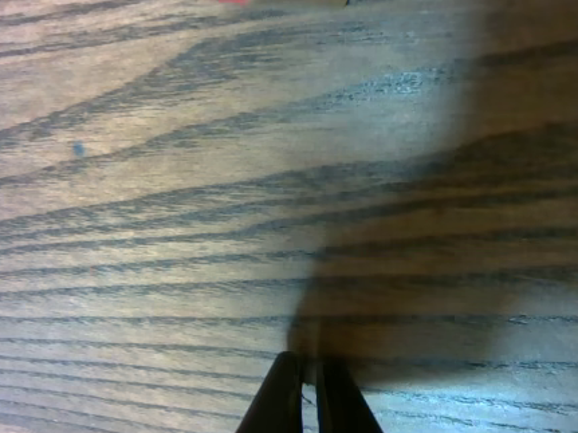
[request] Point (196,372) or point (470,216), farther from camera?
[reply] Point (196,372)
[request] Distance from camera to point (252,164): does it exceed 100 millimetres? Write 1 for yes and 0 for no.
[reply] 0
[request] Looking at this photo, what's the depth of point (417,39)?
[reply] About 63 millimetres
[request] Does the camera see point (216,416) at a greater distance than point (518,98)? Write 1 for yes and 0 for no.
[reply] 1
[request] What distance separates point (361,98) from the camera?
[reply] About 70 millimetres
